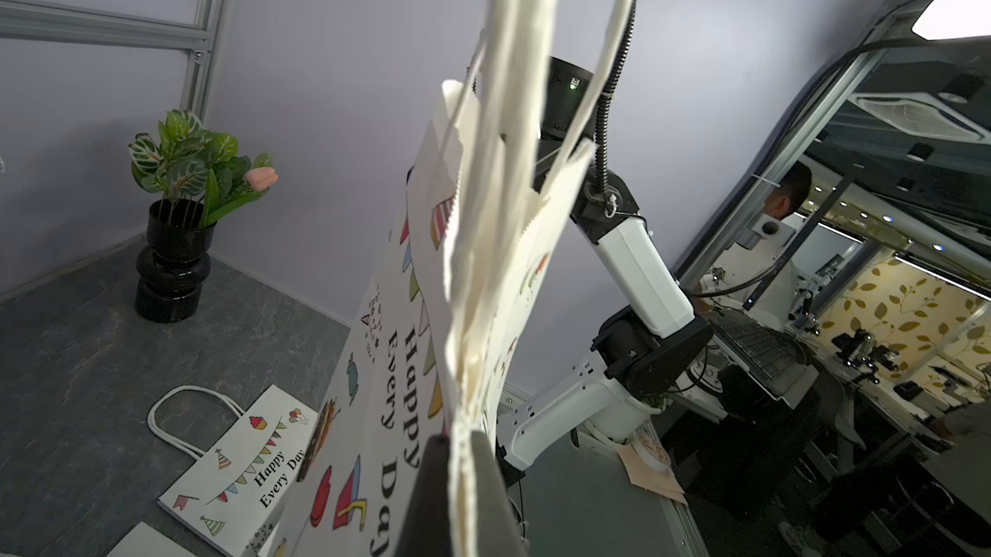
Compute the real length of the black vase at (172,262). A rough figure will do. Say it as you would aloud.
Nineteen centimetres
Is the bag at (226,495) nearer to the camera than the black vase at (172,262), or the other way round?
The bag
